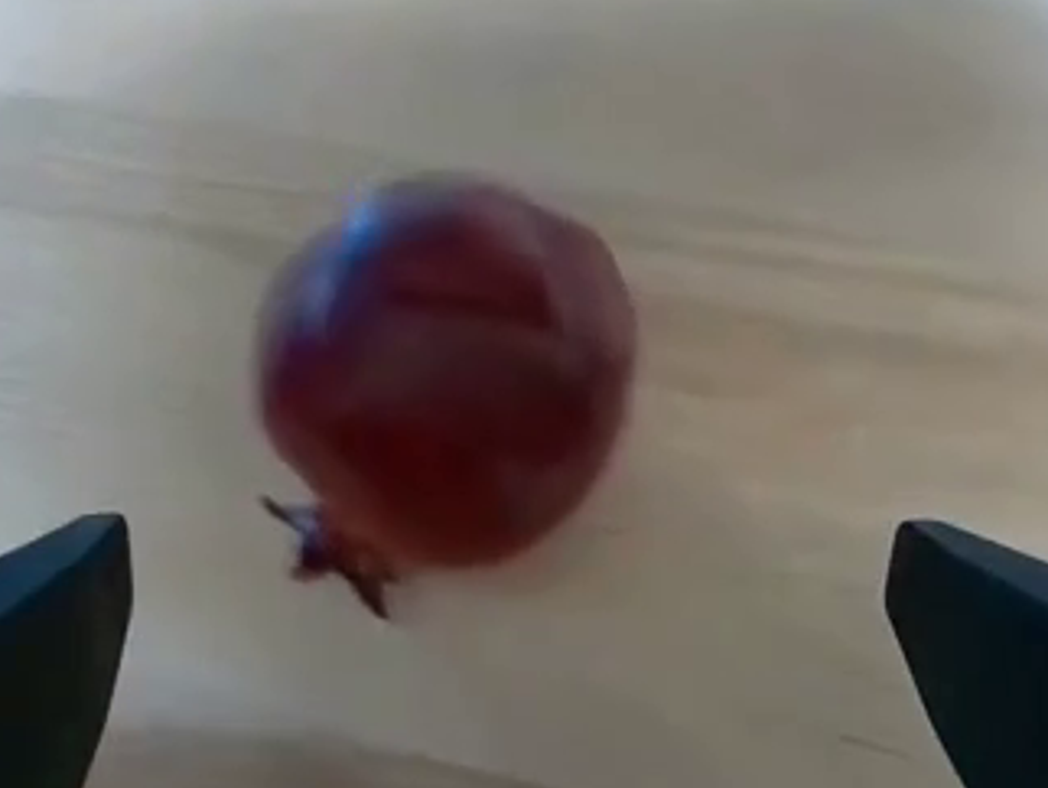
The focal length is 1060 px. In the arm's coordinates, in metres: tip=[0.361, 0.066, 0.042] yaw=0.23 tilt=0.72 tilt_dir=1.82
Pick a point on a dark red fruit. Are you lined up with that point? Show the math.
Dark red fruit: pixel (447, 310)
Where the gripper would land if lowered straight down: (495, 619)
Error right in the picture ~ -0.007 m
Error up in the picture ~ 0.027 m
Picture right, in the arm's axes = (cos(yaw), sin(yaw)) = (cos(0.23), sin(0.23)) = (0.974, 0.228)
Picture up, in the arm's axes = (-sin(yaw), cos(yaw)) = (-0.228, 0.974)
Move = error right * picture right + error up * picture up = -0.007 * (0.974, 0.228) + 0.027 * (-0.228, 0.974) = (-0.013, 0.025) m
Goal = tip + move = (0.361, 0.066) + (-0.013, 0.025) = (0.348, 0.091) m
Distance to move = sqrt((-0.013)**2 + 0.025**2) = 0.028 m
Lined up (within 0.02 m)? 0.028 >= 0.02, so no
